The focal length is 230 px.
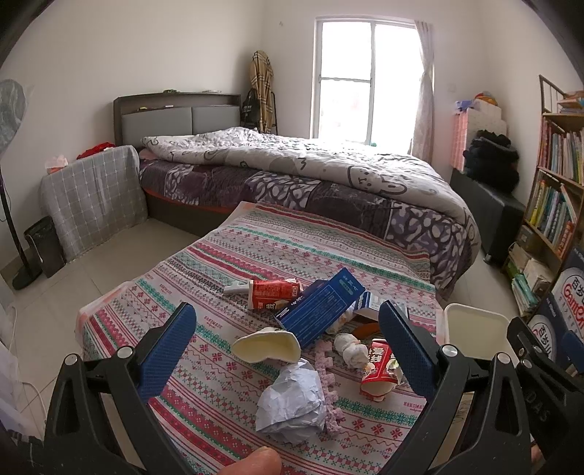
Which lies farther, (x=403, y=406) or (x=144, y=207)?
(x=144, y=207)

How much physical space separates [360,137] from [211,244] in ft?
8.193

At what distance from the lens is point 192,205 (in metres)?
1.024

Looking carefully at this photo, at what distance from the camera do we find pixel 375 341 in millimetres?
298

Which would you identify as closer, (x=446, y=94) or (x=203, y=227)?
(x=203, y=227)

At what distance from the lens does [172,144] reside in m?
1.303

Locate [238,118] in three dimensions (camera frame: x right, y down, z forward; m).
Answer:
(-0.563, -1.424, 2.276)

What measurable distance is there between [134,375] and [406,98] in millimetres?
2882

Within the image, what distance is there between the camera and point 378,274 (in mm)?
477

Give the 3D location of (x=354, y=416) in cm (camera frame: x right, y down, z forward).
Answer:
(8.8, 23.0, 22.1)

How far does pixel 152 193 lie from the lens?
1.156m

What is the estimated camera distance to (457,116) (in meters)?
1.547

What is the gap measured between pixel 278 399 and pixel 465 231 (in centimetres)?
71.7

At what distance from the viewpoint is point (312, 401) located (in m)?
0.195

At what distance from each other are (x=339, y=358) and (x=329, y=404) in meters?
0.087

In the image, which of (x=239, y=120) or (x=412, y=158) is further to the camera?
(x=239, y=120)

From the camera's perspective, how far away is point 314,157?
32.15 inches

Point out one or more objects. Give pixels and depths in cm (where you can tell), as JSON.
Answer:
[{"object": "pink foam strip", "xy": [332, 414], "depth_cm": 21.6}, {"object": "torn red wrapper", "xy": [379, 369], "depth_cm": 23.9}, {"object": "covered stand", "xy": [91, 193]}, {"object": "grey quilt", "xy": [310, 164], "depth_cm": 79.6}, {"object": "cream crushed cup", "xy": [266, 344], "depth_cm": 25.5}, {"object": "white tissue wad", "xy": [350, 348], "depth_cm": 28.9}]
